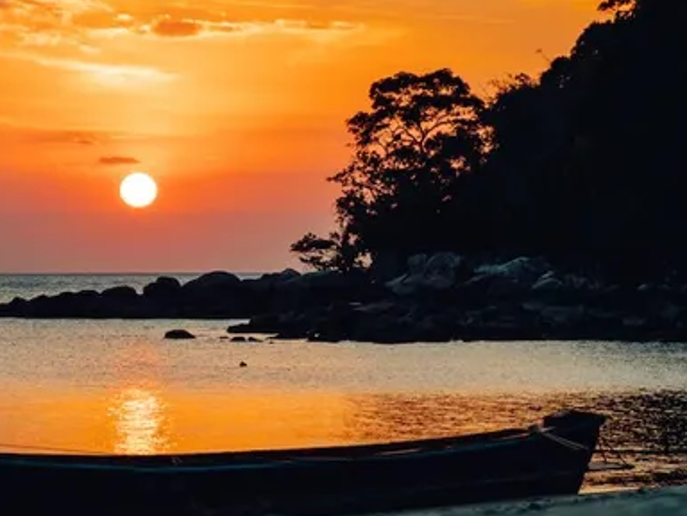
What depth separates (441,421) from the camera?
103 ft

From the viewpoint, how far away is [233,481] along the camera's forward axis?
1637 centimetres

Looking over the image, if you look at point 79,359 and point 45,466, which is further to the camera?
point 79,359

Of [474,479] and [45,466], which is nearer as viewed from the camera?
[45,466]

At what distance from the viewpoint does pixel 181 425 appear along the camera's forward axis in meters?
32.7

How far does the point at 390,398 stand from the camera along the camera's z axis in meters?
37.5

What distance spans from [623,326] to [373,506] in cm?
5057

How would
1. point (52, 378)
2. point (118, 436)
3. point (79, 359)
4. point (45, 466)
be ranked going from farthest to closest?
1. point (79, 359)
2. point (52, 378)
3. point (118, 436)
4. point (45, 466)

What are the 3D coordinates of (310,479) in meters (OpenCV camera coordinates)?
(-0.43, 2.88, 16.86)

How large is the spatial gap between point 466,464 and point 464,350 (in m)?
39.6

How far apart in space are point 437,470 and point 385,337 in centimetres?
4736

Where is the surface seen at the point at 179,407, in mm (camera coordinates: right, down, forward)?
(-4671, 4264, 36792)

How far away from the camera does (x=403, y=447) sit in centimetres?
1828

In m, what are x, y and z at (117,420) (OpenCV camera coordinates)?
(-5.98, 4.28, 34.00)

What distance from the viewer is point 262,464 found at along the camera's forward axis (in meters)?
16.6

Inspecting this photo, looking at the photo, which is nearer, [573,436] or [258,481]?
[258,481]

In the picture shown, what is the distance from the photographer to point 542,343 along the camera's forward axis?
62.7m

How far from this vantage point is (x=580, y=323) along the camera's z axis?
67.0m

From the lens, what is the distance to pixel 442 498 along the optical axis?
18.0m

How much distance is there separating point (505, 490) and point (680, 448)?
8747 mm

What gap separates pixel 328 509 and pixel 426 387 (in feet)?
78.7

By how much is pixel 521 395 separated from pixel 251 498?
73.8 ft

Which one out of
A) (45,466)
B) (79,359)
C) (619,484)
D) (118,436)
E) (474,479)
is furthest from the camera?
(79,359)
